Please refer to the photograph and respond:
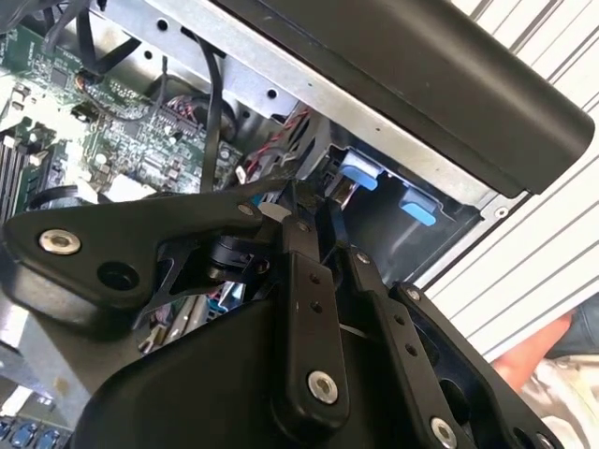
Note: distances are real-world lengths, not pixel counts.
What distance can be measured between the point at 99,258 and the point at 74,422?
0.027 meters

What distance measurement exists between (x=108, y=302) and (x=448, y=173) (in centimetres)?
12.0

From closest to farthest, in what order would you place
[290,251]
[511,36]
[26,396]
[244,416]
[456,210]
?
[244,416]
[290,251]
[456,210]
[511,36]
[26,396]

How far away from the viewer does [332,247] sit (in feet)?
0.427

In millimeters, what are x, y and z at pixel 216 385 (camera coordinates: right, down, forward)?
(-14, 28, 63)

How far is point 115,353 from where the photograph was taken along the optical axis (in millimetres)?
65

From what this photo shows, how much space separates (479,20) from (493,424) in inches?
10.76

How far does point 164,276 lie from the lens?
92 mm

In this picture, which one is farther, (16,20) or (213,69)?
(213,69)

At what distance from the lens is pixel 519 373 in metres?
0.548

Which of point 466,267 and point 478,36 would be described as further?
point 466,267

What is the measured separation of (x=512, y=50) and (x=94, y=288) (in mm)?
313

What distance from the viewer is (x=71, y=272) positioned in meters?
0.063

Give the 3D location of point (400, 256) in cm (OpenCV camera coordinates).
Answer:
(5.5, 1.8, 20.0)

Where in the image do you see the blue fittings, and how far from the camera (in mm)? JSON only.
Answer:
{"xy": [360, 174], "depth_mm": 148}

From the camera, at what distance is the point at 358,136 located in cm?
13.1

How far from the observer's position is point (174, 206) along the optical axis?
0.310ft

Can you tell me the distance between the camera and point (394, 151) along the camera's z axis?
0.133 m
